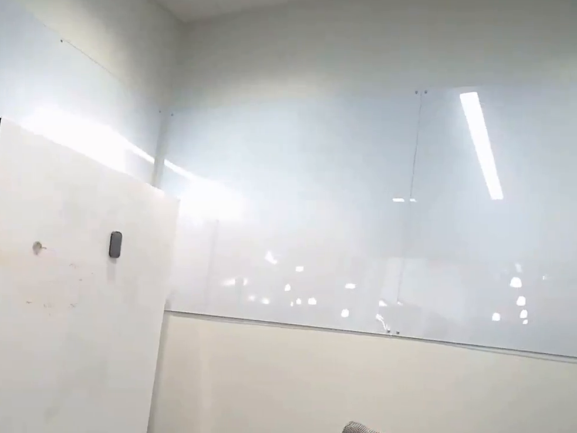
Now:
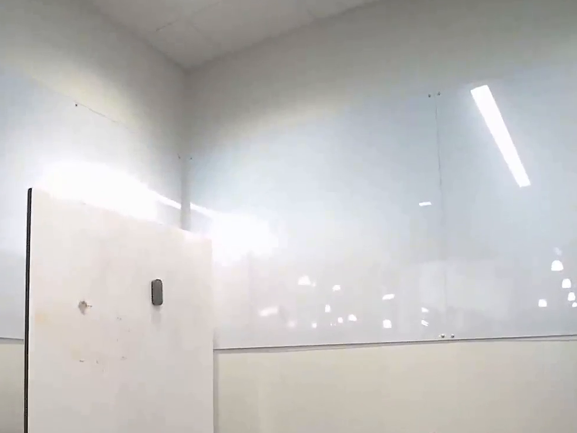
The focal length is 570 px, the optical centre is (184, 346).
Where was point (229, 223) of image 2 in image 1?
[201, 186]
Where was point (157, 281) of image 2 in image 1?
[117, 233]
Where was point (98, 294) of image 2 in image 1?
[54, 237]
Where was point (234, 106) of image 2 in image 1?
[223, 68]
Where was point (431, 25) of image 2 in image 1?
[431, 22]
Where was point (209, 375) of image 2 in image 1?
[157, 335]
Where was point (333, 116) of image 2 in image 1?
[319, 96]
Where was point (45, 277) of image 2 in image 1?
[2, 211]
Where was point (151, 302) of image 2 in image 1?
[108, 253]
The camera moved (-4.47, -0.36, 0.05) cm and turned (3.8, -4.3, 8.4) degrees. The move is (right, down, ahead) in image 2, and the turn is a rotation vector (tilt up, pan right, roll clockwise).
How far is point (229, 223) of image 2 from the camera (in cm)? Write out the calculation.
In image 1: (201, 186)
Lens distortion: small
Without the rotation = (201, 186) rotated by (-3.8, 4.3, -8.4) degrees = (223, 222)
Shift in x = 223 - 229 = -6 px, too small to triangulate
Estimated depth ~ 330.8 cm
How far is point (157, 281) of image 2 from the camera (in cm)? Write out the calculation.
In image 1: (117, 233)
Lens distortion: small
Without the rotation = (117, 233) rotated by (-3.8, 4.3, -8.4) degrees = (148, 280)
Shift in x = 148 - 157 = -9 px, too small to triangulate
Estimated depth ~ 278.9 cm
